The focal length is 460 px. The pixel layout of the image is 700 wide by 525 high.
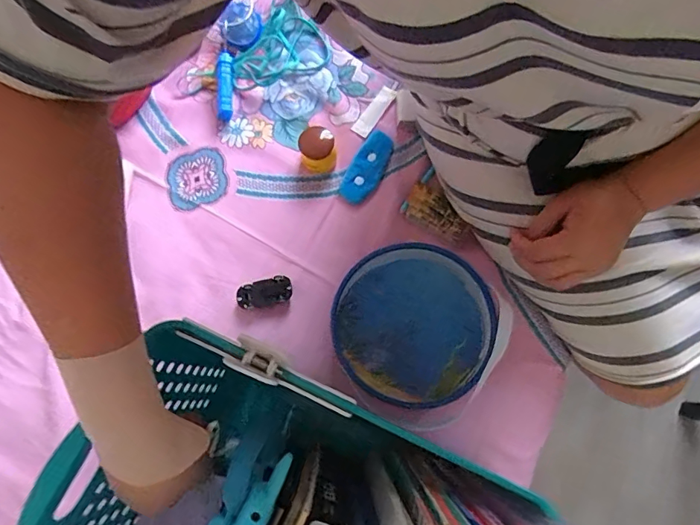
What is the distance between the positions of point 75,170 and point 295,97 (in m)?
0.413

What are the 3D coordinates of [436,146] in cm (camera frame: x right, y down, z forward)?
(10.9, -14.7, 58.2)

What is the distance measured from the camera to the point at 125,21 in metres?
0.251

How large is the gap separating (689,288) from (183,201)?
2.037 feet

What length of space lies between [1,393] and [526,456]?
0.626 meters

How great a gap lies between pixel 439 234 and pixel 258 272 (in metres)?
0.236

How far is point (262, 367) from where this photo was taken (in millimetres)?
336

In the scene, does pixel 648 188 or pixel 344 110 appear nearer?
pixel 648 188

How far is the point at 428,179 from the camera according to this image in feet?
1.984

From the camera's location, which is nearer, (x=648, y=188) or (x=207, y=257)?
(x=648, y=188)

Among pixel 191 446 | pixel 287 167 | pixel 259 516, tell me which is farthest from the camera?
pixel 287 167

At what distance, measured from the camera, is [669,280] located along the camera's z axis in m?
0.500

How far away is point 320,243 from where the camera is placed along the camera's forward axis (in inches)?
23.50

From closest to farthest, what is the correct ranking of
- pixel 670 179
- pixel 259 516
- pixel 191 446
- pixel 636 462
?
pixel 259 516
pixel 191 446
pixel 670 179
pixel 636 462

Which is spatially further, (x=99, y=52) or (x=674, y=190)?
(x=674, y=190)

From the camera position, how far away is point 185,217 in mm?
618

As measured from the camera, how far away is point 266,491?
29.9 cm

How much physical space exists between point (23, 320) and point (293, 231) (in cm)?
35.0

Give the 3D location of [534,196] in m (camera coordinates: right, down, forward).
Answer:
(0.191, -0.068, 0.474)

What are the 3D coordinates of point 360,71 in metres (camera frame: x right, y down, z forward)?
(0.014, -0.268, 0.650)

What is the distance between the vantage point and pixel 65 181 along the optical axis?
0.283m

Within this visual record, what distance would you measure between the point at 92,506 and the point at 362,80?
57.7cm

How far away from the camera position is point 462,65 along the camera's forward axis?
30.3cm
